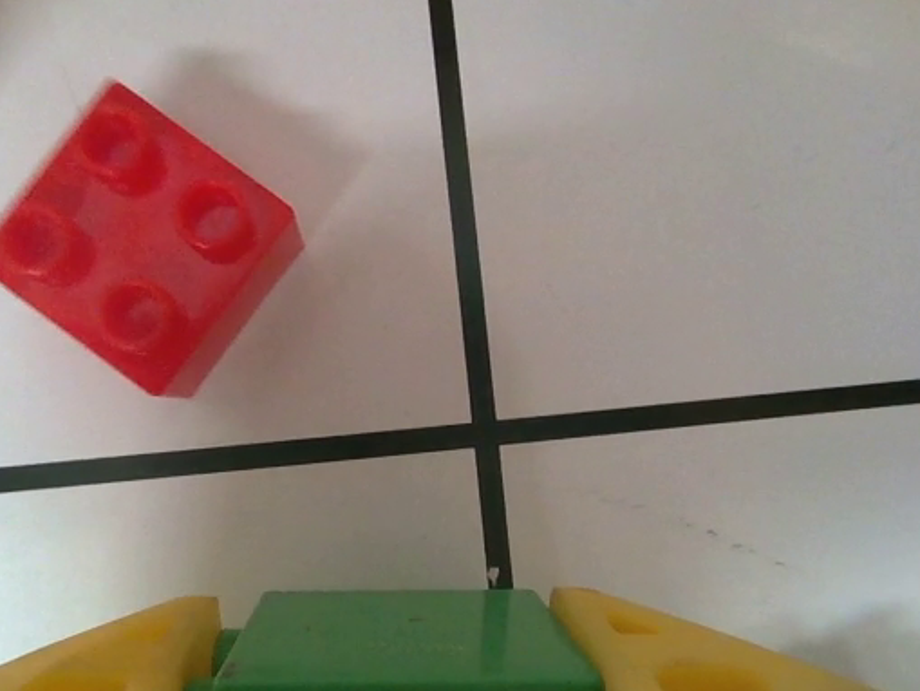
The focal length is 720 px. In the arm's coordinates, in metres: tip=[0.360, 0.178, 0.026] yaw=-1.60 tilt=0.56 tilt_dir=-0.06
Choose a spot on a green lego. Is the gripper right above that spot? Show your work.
Green lego: pixel (414, 655)
Going straight down, the gripper lands at: (383, 636)
Gap right in the image: about 0.003 m
Gap up in the image: about 0.003 m
Image right, in the arm's axes = (cos(yaw), sin(yaw)) = (cos(-1.60), sin(-1.60)) = (-0.029, -1.000)
Image up, in the arm's axes = (-sin(yaw), cos(yaw)) = (1.000, -0.029)
Move = gap right * image right + gap up * image up = 0.003 * (-0.029, -1.000) + 0.003 * (1.000, -0.029) = (0.003, -0.003) m
Goal = tip + move = (0.360, 0.178) + (0.003, -0.003) = (0.363, 0.175) m
Length of the move = sqrt(0.003^2 + (-0.003)^2) = 0.004 m
Lined up (within 0.02 m)? 0.004 < 0.02, so yes
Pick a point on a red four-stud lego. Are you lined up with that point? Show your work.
Red four-stud lego: pixel (134, 239)
Going straight down, the gripper lands at: (383, 636)
Gap right in the image: about -0.032 m
Gap up in the image: about 0.053 m
Image right, in the arm's axes = (cos(yaw), sin(yaw)) = (cos(-1.60), sin(-1.60)) = (-0.029, -1.000)
Image up, in the arm's axes = (-sin(yaw), cos(yaw)) = (1.000, -0.029)
Move = gap right * image right + gap up * image up = -0.032 * (-0.029, -1.000) + 0.053 * (1.000, -0.029) = (0.054, 0.030) m
Goal = tip + move = (0.360, 0.178) + (0.054, 0.030) = (0.414, 0.208) m
Length of the move = sqrt(0.054^2 + 0.030^2) = 0.062 m
Lined up (within 0.02 m)? 0.062 >= 0.02, so no
